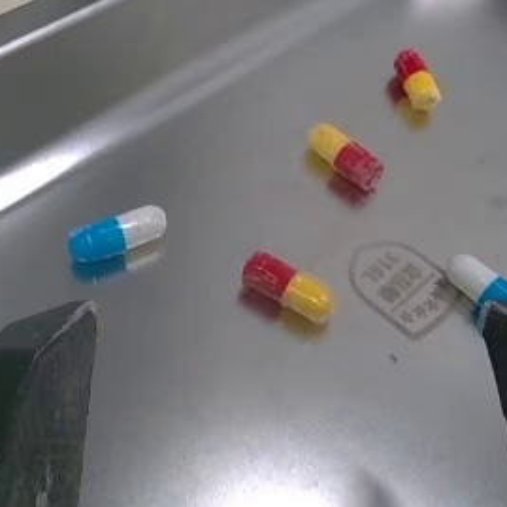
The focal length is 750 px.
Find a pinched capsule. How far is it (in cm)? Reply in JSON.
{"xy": [268, 274], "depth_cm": 14.9}
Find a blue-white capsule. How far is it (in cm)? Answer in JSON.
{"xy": [112, 236], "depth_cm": 15.2}
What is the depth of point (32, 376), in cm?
7.5
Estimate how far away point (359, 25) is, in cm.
21.5
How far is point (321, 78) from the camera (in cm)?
19.9
